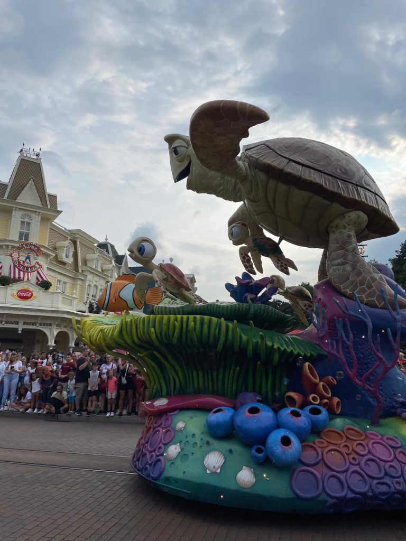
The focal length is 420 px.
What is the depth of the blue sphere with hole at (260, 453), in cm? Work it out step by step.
Edge pixels: (259, 445), (259, 464)
True size: about 17.1 cm
Size in the image = 464 - 445 = 19 px
Distance = focal length * true size / size in the image = 420 * 17.1 / 19 = 378.0 cm
